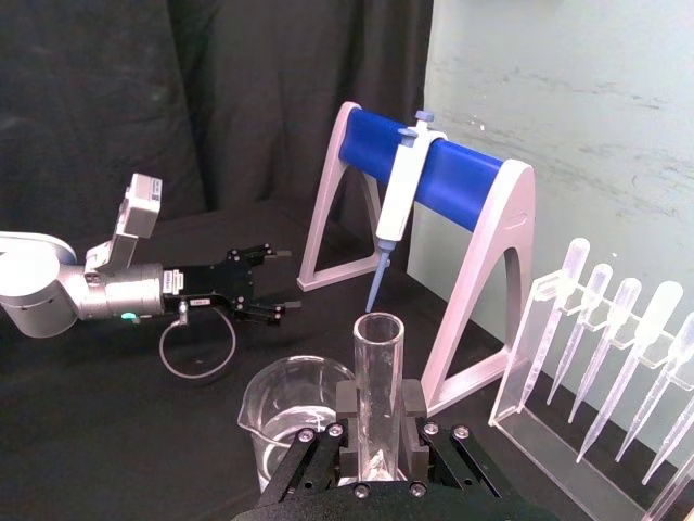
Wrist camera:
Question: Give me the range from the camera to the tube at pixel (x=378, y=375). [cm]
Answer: That's 14.2 cm.

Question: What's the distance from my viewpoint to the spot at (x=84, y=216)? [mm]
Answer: Close to 790 mm.

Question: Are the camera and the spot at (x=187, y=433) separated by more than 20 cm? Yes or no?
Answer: yes

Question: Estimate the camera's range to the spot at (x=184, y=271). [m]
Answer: The camera is 0.481 m from the spot at (x=184, y=271).

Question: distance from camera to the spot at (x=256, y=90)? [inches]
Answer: I'd say 32.7 in.

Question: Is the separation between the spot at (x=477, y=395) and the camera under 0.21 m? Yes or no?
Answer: no

